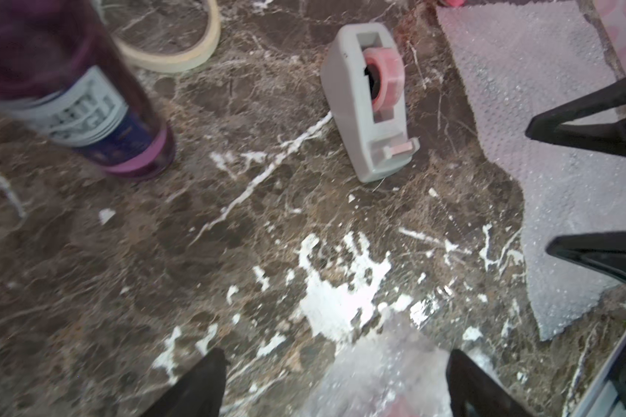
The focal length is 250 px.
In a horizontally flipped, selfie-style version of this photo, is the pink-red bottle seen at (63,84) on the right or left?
right

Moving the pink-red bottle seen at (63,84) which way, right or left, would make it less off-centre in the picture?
right

